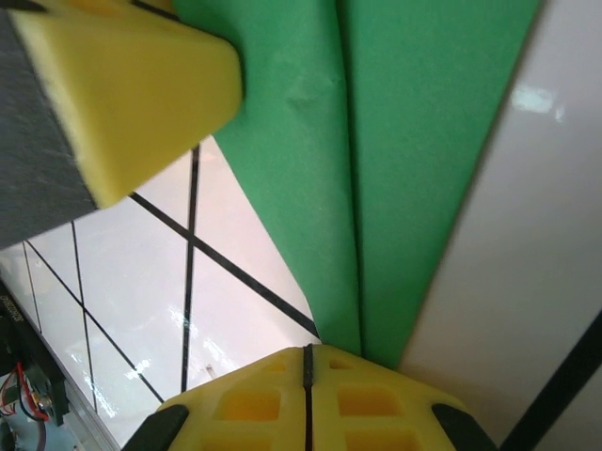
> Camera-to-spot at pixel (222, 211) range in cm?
10.7 cm
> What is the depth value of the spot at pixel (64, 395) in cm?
31.8 cm
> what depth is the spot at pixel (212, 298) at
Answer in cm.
12.3 cm
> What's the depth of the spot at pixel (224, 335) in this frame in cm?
12.5 cm
